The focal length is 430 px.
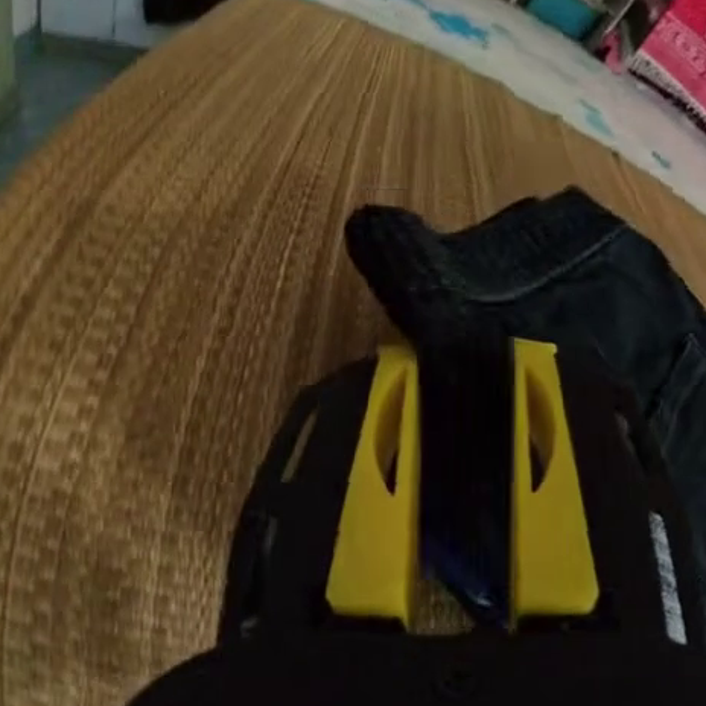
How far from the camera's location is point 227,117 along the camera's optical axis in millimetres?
468

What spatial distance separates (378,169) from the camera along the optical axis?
0.51m

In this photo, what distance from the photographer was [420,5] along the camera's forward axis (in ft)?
3.27

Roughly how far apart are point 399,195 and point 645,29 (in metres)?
1.91

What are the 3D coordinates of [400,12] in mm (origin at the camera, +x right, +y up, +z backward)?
(66, 853, -892)

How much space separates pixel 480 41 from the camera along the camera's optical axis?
3.196 ft

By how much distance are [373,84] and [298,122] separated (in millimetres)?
205

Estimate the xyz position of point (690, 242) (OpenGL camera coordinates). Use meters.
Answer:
(0.753, 0.261, -0.756)

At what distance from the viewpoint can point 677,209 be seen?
2.764ft

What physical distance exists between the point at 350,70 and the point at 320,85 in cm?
9.5

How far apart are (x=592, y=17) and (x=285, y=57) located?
194.5 cm

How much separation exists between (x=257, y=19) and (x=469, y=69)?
1.527 ft

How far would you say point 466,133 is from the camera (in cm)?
63.3

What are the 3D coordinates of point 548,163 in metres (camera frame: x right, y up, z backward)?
(0.337, 0.347, -0.676)

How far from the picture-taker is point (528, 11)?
1580mm

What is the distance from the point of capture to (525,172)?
0.63 metres

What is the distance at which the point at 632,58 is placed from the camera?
1391 millimetres
